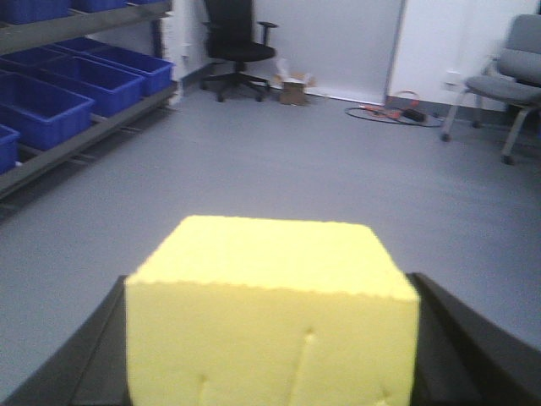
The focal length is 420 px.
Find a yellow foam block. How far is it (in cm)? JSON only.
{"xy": [270, 314], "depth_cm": 7.7}
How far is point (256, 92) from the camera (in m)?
3.809
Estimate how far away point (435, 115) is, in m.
3.487
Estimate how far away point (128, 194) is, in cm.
211.4
